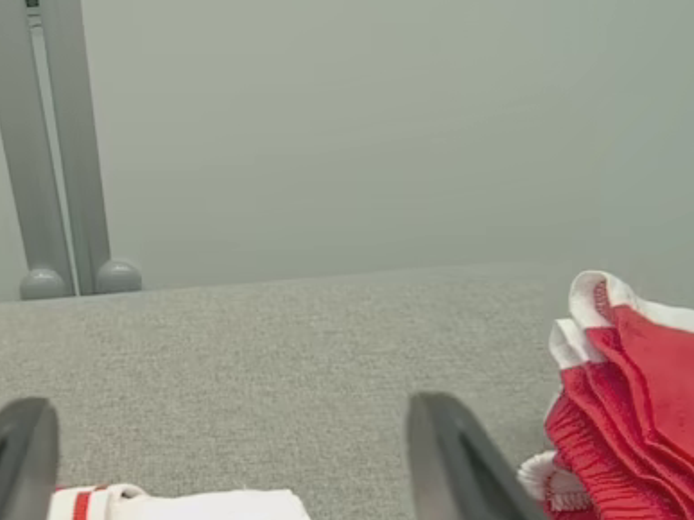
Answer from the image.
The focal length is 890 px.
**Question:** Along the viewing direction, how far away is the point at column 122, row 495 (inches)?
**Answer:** approx. 8.2 inches

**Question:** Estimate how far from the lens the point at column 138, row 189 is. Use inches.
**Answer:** approx. 29.1 inches

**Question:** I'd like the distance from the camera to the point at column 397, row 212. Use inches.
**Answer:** approx. 31.3 inches

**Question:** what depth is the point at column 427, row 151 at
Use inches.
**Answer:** approx. 30.5 inches

